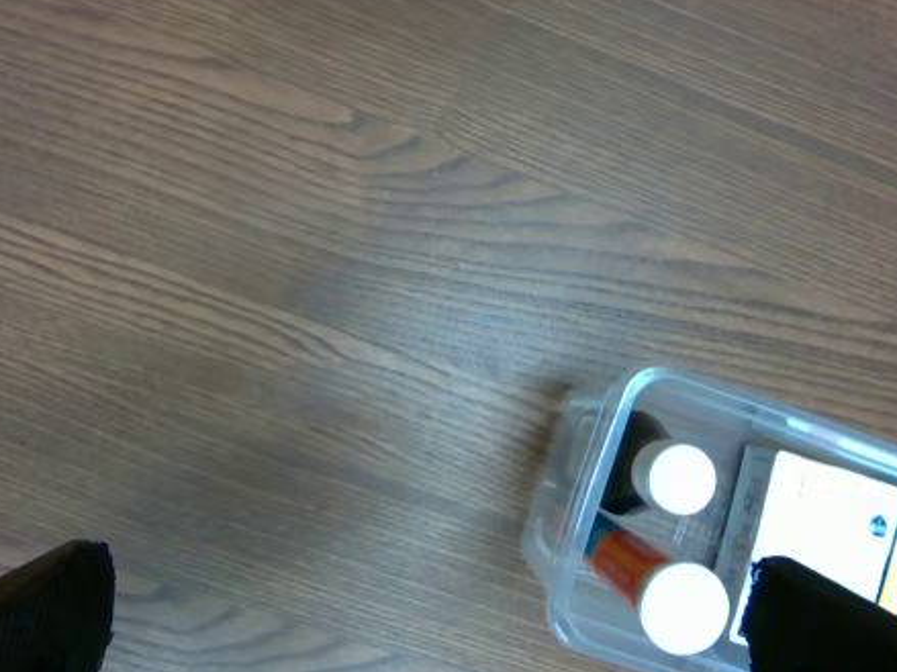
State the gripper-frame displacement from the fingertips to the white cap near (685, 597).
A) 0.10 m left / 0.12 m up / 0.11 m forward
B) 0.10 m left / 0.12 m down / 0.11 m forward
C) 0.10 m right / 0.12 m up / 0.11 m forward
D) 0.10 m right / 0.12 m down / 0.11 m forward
D
